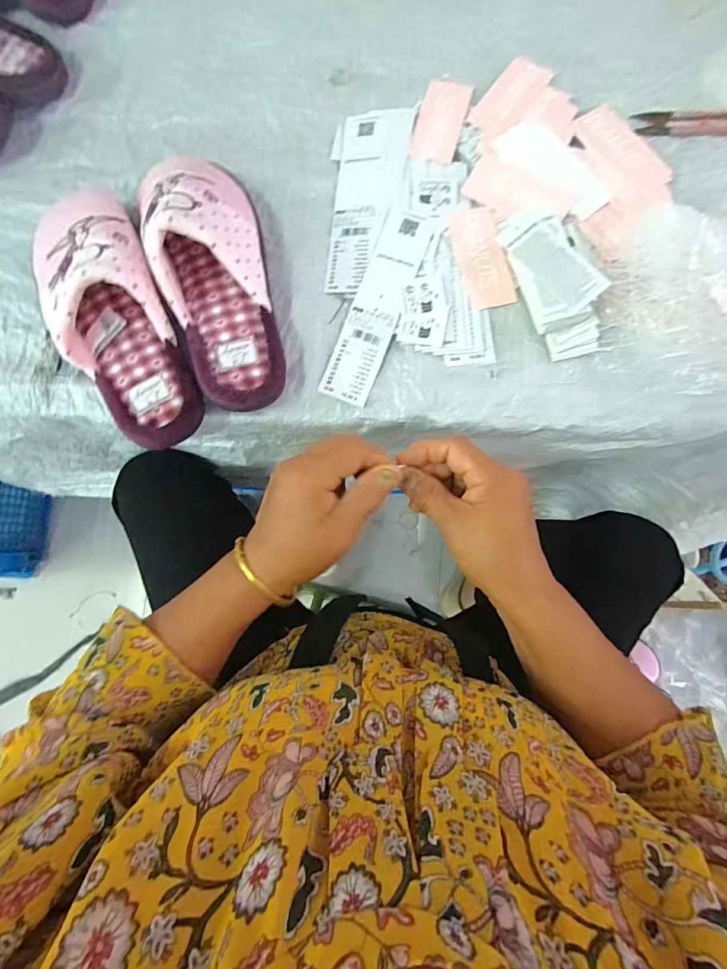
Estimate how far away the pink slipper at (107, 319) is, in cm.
36.4
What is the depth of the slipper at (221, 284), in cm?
36.1
